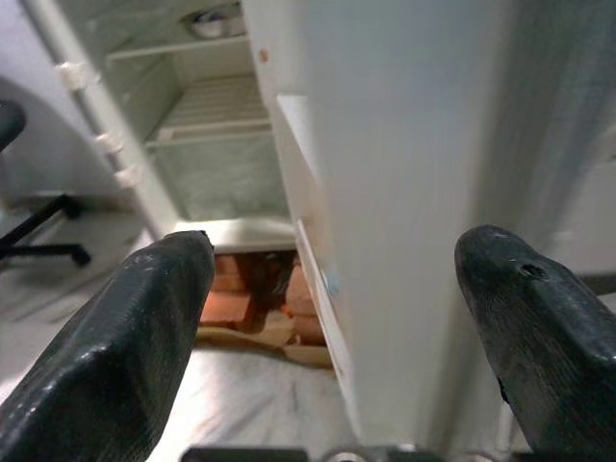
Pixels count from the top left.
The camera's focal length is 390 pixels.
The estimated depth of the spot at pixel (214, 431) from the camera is 0.818 m.
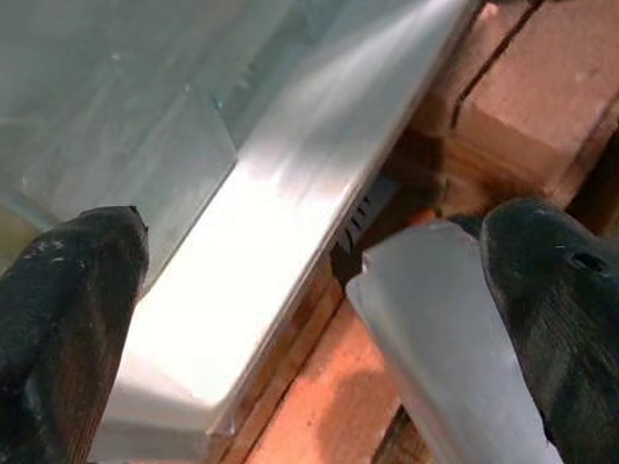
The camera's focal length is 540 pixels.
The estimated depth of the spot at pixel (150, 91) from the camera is 0.273 m.
